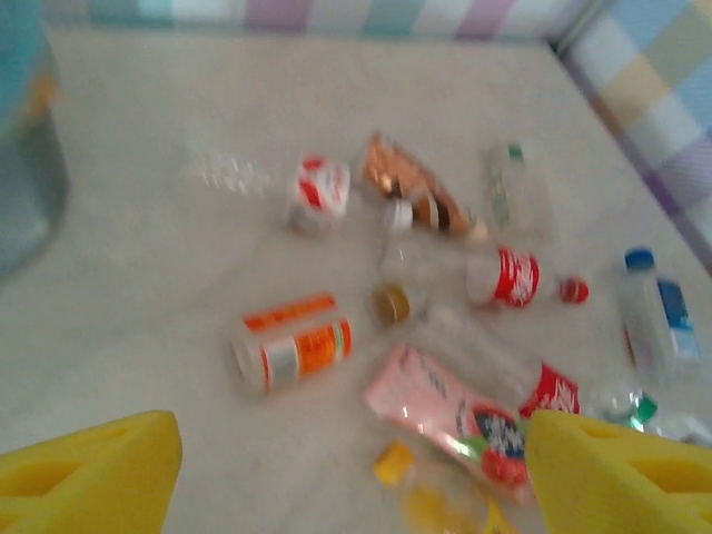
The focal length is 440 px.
Depth estimate for the point at (705, 213), please.
[A] 0.681 meters [B] 1.286 meters
A
Looking at this photo, is the point at (219, 53) or the point at (425, 355) farther from where the picture was taken?
[A] the point at (425, 355) [B] the point at (219, 53)
B
What's the camera depth reading for the point at (454, 161)?
[A] 0.558 meters [B] 0.845 meters [C] 1.280 meters
A
Camera distance of the point at (528, 382)?
[A] 0.042 meters [B] 0.182 meters [C] 0.379 meters [D] 0.087 meters
C
Looking at this photo, what's the depth of the point at (119, 46)?
[A] 0.919 meters [B] 1.787 meters [C] 0.472 meters [D] 3.477 meters
C
Say whether the point at (674, 50) is located less than 0.35 meters from the camera that shot this.
[A] No [B] Yes
A
